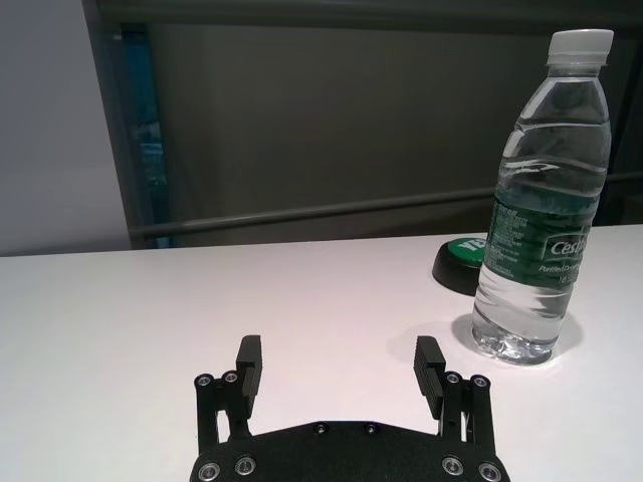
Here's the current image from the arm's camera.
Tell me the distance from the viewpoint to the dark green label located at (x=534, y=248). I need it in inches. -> ~10.5 inches
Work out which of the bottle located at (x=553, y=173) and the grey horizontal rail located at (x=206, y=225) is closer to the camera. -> The bottle
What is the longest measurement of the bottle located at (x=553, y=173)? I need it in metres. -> ~0.228 metres
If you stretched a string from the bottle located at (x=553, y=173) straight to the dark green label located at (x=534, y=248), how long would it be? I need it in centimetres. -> ~5.2 centimetres
